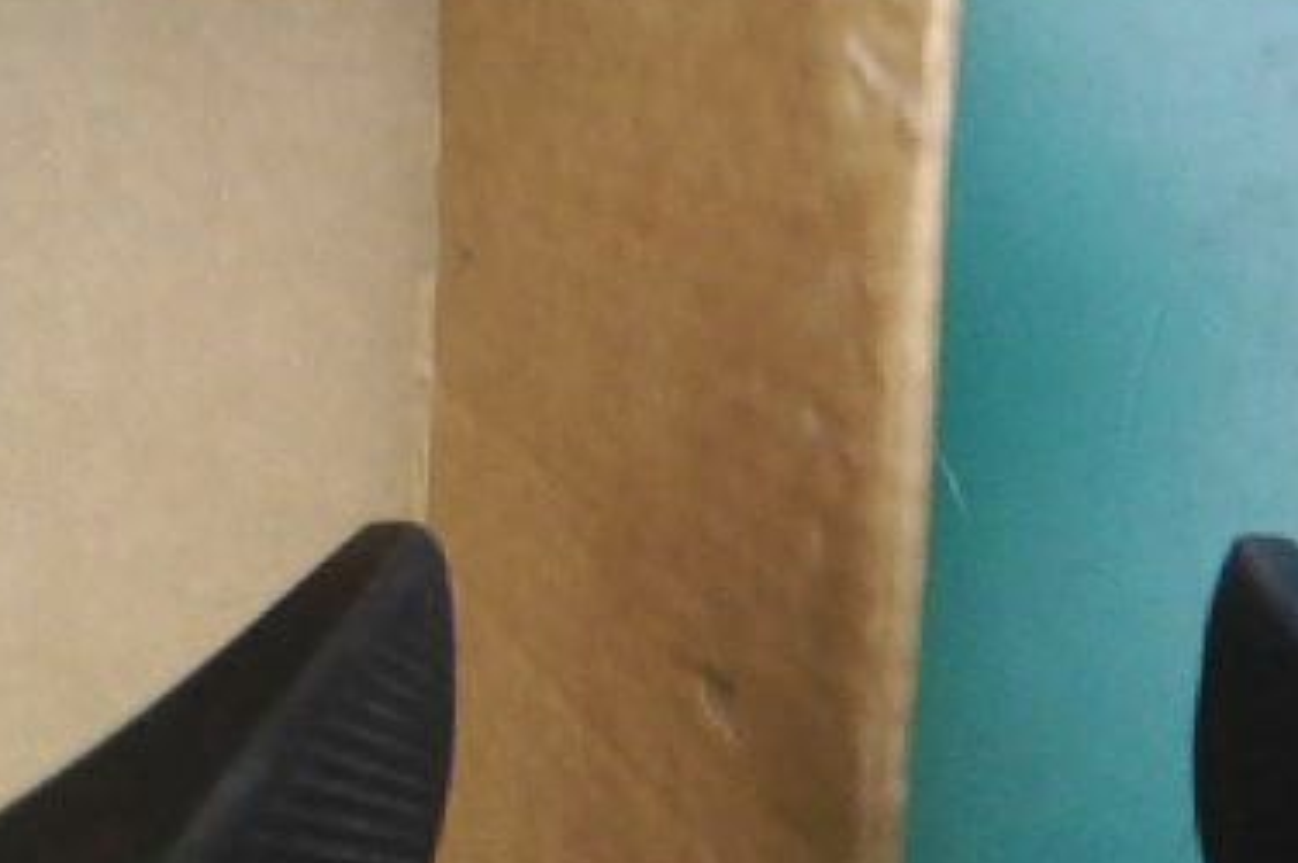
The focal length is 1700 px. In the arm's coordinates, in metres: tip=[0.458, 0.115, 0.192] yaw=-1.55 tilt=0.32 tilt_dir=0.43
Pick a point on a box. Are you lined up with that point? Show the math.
Box: pixel (157, 250)
Going straight down, the gripper lands at: (917, 392)
Offset right in the image ≈ -0.103 m
Offset up in the image ≈ 0.016 m
Image right, in the arm's axes = (cos(yaw), sin(yaw)) = (cos(-1.55), sin(-1.55)) = (0.021, -1.000)
Image up, in the arm's axes = (-sin(yaw), cos(yaw)) = (1.000, 0.021)
Move = offset right × image right + offset up × image up = -0.103 × (0.021, -1.000) + 0.016 × (1.000, 0.021) = (0.014, 0.103) m
Target = tip + move = (0.458, 0.115) + (0.014, 0.103) = (0.472, 0.218) m
Distance to move = √(0.014² + 0.103²) = 0.104 m
Lined up (within 0.02 m)? 0.104 ≥ 0.02, so no
